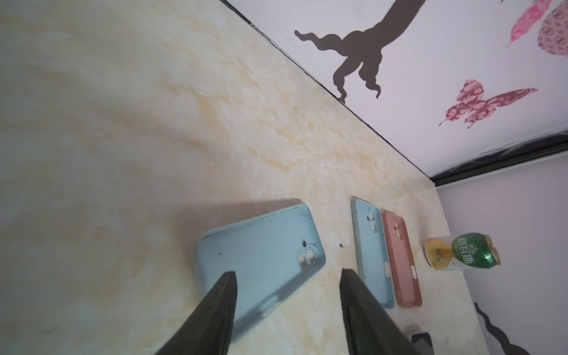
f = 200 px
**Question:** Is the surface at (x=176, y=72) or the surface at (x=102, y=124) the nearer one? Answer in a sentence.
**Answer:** It's the surface at (x=102, y=124).

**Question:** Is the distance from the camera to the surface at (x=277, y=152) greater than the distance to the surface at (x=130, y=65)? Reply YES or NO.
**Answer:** YES

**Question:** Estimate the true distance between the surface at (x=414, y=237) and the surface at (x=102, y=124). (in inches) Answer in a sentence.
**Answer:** The distance is about 22.1 inches.

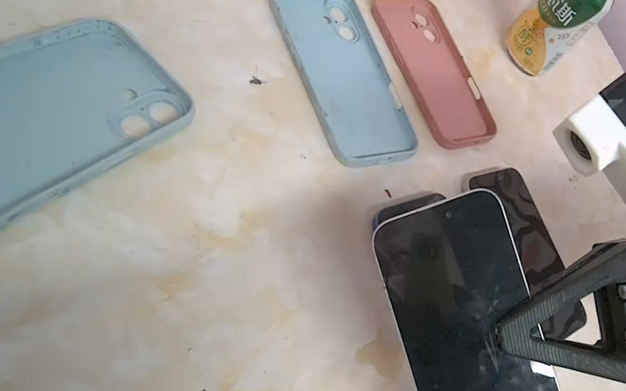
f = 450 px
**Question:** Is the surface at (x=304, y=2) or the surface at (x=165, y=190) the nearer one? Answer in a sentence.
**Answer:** It's the surface at (x=165, y=190).

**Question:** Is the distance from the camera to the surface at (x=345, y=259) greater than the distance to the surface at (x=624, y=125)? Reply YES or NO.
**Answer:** YES

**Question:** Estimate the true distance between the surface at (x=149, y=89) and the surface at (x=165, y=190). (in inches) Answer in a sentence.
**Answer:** The distance is about 2.5 inches.

